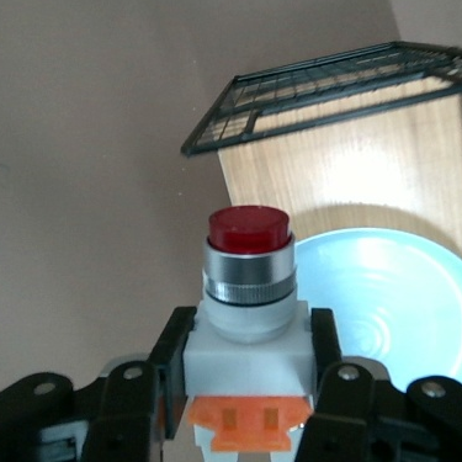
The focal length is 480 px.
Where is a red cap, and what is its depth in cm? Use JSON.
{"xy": [242, 228], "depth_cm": 13.4}
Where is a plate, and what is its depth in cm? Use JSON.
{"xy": [414, 311], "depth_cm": 31.9}
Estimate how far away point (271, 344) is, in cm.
13.6
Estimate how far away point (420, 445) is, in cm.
10.4
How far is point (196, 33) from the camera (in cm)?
42.3
